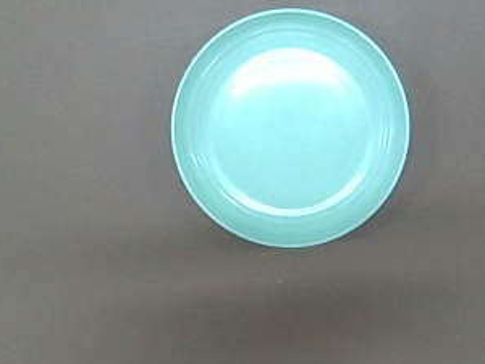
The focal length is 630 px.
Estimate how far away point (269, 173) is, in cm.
54.3
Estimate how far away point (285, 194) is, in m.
0.544
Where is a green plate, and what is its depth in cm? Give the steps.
Location: (288, 128)
Endpoints: (172, 128), (409, 128)
Span in the image = 409 - 172 = 237 px
Physical span ~ 19.6 cm
Depth = focal length * physical span / span in the image = 630 * 19.6 / 237 = 52.1 cm
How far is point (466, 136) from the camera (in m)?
0.539
